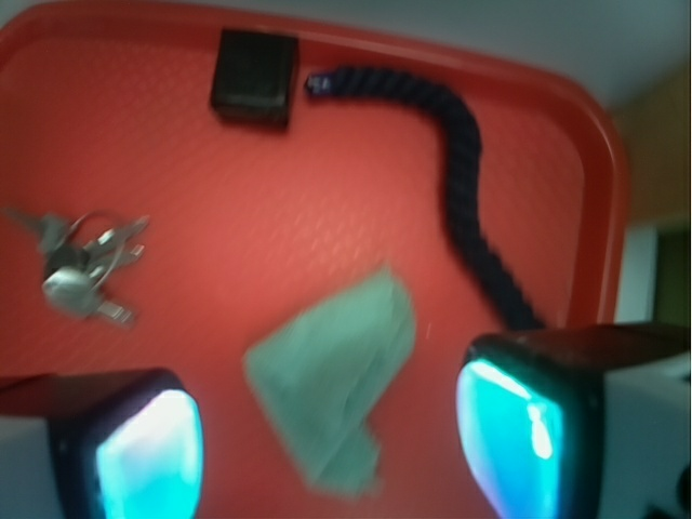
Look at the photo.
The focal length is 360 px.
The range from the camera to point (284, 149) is 21.6 centimeters.
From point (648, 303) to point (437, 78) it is 18.9 centimeters.
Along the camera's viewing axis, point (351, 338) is 20.0 centimeters out.
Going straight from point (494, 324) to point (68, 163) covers 28.1 centimeters.
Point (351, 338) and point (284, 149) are 12.0 centimeters apart.
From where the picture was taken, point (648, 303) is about 20.2 centimeters away.
